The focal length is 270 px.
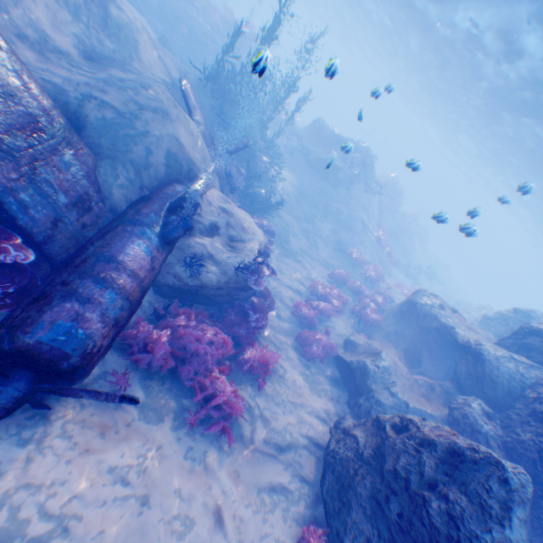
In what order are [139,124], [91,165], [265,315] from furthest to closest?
1. [265,315]
2. [139,124]
3. [91,165]

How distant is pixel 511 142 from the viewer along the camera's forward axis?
23391mm

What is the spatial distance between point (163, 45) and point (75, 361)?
64.2 feet

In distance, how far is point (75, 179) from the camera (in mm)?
5613

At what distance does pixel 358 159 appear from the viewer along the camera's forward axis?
73.3 ft

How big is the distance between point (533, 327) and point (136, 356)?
12.0 m

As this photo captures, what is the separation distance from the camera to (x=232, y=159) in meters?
14.3

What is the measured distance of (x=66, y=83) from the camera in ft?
20.7

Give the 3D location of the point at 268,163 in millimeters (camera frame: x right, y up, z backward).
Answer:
(-181, 6593, -16547)

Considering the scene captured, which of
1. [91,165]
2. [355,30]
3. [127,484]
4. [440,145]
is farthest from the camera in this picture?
[440,145]

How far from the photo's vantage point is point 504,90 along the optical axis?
18016 mm

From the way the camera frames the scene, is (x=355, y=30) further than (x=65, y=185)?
Yes

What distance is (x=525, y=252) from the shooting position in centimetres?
6425

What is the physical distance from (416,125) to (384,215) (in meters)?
37.2

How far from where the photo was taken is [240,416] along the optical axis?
664 centimetres

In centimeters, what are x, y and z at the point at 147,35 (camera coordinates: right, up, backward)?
(-457, 869, -998)

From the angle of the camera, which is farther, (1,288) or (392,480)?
(392,480)

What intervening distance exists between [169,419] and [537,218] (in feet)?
155

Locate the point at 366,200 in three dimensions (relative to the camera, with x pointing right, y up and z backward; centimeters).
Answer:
(804, 596, -2286)

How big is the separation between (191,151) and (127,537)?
8.70 metres

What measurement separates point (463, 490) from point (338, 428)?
3.04 meters

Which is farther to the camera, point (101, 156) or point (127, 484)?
point (101, 156)

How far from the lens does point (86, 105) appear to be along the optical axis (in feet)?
20.8
